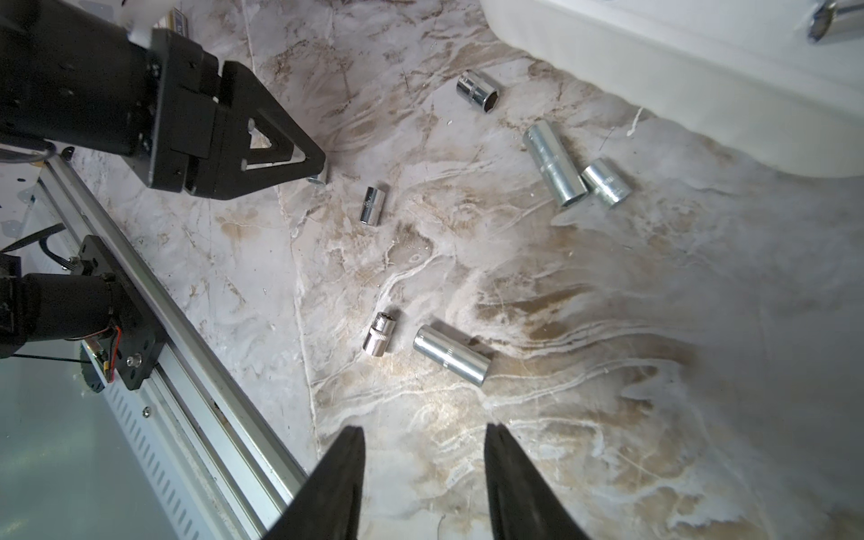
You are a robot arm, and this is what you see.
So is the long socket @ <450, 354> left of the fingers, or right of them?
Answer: right
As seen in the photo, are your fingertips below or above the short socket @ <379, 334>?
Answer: Below
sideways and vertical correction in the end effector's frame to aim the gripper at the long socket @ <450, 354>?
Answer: Right 14 mm and down 38 mm
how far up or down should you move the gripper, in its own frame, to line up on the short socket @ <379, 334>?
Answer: Down 40 mm
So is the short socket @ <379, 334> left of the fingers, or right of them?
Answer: left
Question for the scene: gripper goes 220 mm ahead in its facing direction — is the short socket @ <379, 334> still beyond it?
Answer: No
